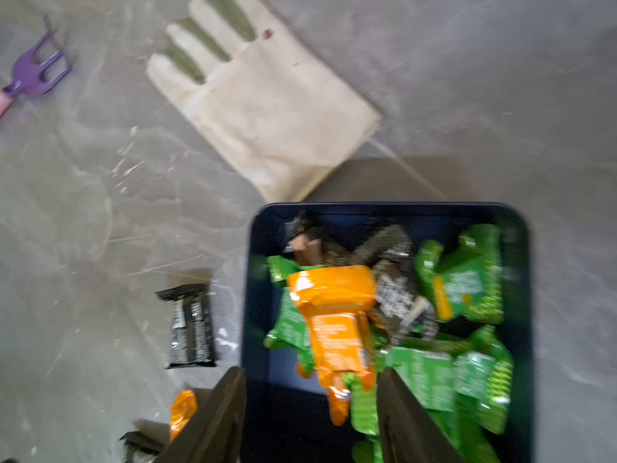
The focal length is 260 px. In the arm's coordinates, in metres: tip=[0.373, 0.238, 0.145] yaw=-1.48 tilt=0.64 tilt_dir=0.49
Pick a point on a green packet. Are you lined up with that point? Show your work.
Green packet: pixel (461, 277)
Going straight down, the gripper lands at: (342, 326)
Gap right in the image ≈ 0.079 m
Gap up in the image ≈ 0.033 m
Image right, in the arm's axes = (cos(yaw), sin(yaw)) = (cos(-1.48), sin(-1.48)) = (0.091, -0.996)
Image up, in the arm's axes = (-sin(yaw), cos(yaw)) = (0.996, 0.091)
Move = gap right · image right + gap up · image up = 0.079 · (0.091, -0.996) + 0.033 · (0.996, 0.091) = (0.040, -0.076) m
Goal = tip + move = (0.373, 0.238) + (0.040, -0.076) = (0.413, 0.162) m
Length of the move = √(0.040² + (-0.076)²) = 0.086 m
Lined up (within 0.02 m)? 0.086 ≥ 0.02, so no
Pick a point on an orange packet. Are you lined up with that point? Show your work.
Orange packet: pixel (184, 406)
Going straight down, the gripper lands at: (342, 326)
Gap right in the image ≈ -0.160 m
Gap up in the image ≈ -0.088 m
Image right, in the arm's axes = (cos(yaw), sin(yaw)) = (cos(-1.48), sin(-1.48)) = (0.091, -0.996)
Image up, in the arm's axes = (-sin(yaw), cos(yaw)) = (0.996, 0.091)
Move = gap right · image right + gap up · image up = -0.160 · (0.091, -0.996) + (-0.088) · (0.996, 0.091) = (-0.102, 0.151) m
Goal = tip + move = (0.373, 0.238) + (-0.102, 0.151) = (0.271, 0.389) m
Length of the move = √((-0.102)² + 0.151²) = 0.182 m
Lined up (within 0.02 m)? 0.182 ≥ 0.02, so no
